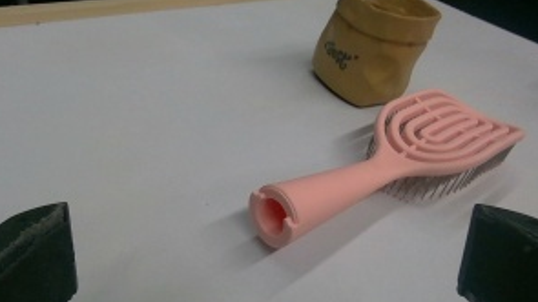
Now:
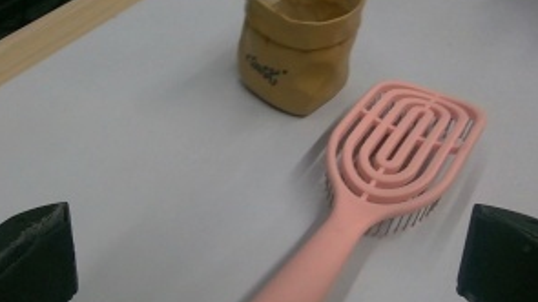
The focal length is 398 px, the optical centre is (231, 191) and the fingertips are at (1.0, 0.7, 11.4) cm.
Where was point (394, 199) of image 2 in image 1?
[430, 160]
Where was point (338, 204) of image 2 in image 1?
[378, 152]
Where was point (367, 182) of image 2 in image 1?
[408, 145]
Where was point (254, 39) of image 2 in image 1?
[337, 26]
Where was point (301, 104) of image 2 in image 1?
[361, 94]
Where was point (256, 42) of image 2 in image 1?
[338, 29]
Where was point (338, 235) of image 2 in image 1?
[373, 170]
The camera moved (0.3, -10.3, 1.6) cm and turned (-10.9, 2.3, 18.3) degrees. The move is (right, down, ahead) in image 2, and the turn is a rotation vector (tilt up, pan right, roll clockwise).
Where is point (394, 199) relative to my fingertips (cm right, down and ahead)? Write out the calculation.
In image 1: (430, 160)
Lens distortion: small
Without the rotation = (430, 160) rotated by (10.9, -2.3, -18.3) degrees = (387, 23)
Disparity in y = 23 - 199 = -176 px
Pixels from centre = 23 - 191 = -168 px
Depth = (focal length * move down - pixels from centre * move ahead) / disparity = (398 * (-10.3) - (-168) * 1.6) / (-176) = (-4099.4 - (-268.8)) / (-176) = -3830.6 / (-176) = 21.8 cm
Right of the camera = (x - centre x) * depth / focal length = (394 - 231) * 21.8 / 398 = 8.9 cm
Down from the camera = (y - centre y) * depth / focal length = (199 - 191) * 21.8 / 398 = 0.4 cm
From the fingertips = (right, down, depth) - fingertips = (8.9, 0.4, 21.8) - (1.0, 0.7, 11.4) = (7.9, -0.3, 10.4) cm
Would the fingertips close on that exact spot? no
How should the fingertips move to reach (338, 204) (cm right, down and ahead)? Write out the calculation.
In image 1: (378, 152)
Lens distortion: small
Without the rotation = (378, 152) rotated by (10.9, -2.3, -18.3) degrees = (334, 31)
Disparity in y = 31 - 204 = -173 px
Pixels from centre = 31 - 191 = -160 px
Depth = (focal length * move down - pixels from centre * move ahead) / disparity = (398 * (-10.3) - (-160) * 1.6) / (-173) = (-4099.4 - (-256)) / (-173) = -3843.4 / (-173) = 22.2 cm
Right of the camera = (x - centre x) * depth / focal length = (338 - 231) * 22.2 / 398 = 6.0 cm
Down from the camera = (y - centre y) * depth / focal length = (204 - 191) * 22.2 / 398 = 0.7 cm
From the fingertips = (right, down, depth) - fingertips = (6.0, 0.7, 22.2) - (1.0, 0.7, 11.4) = (5.0, 0.0, 10.8) cm
Would the fingertips close on that exact spot? no
